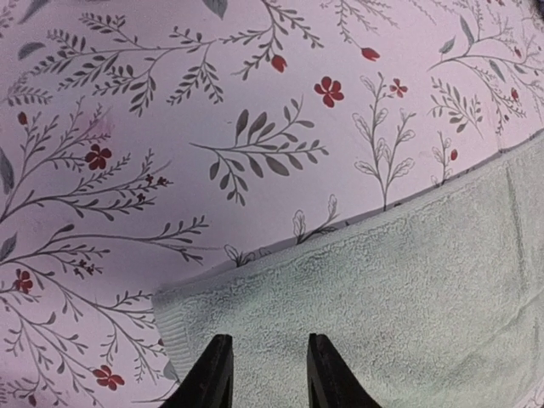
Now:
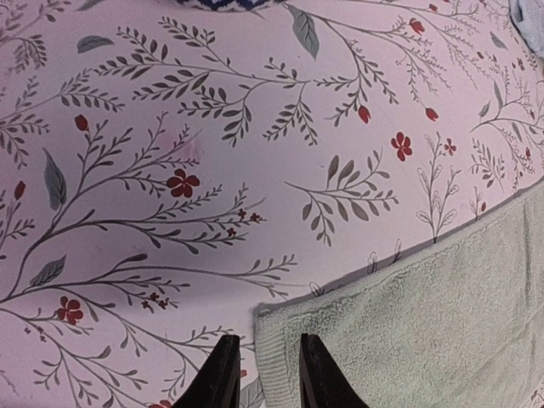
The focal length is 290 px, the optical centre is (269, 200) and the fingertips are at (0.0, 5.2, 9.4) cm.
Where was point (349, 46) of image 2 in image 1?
out of view
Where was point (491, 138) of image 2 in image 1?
[460, 77]
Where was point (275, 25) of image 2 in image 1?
out of view
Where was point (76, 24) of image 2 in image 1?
[17, 35]
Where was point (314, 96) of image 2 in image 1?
[220, 54]
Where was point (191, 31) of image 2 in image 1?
[105, 19]
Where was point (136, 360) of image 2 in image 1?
[76, 325]
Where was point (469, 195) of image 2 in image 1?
[431, 142]
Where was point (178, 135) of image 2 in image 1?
[92, 114]
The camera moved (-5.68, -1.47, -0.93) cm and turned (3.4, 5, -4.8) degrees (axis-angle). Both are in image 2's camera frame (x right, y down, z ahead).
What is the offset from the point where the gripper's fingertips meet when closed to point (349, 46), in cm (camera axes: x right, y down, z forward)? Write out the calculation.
Match in image 1: out of view, so can't triangulate
Depth by eye ≈ 15.8 cm
Right of the camera ≈ 5.0 cm
Down from the camera ≈ -9.5 cm
From the fingertips = (right, down, depth) − fingertips = (5.0, -9.5, 15.8) − (0.0, 5.2, 9.4) = (5.0, -14.7, 6.4) cm
Between the fingers? no
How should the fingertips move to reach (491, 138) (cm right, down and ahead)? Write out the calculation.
Match in image 1: (460, 77)
Lens distortion: too large to triangulate
Depth by eye ≈ 18.5 cm
Right of the camera ≈ 18.2 cm
Down from the camera ≈ -5.0 cm
From the fingertips = (right, down, depth) − fingertips = (18.2, -5.0, 18.5) − (0.0, 5.2, 9.4) = (18.2, -10.2, 9.1) cm
Between the fingers? no
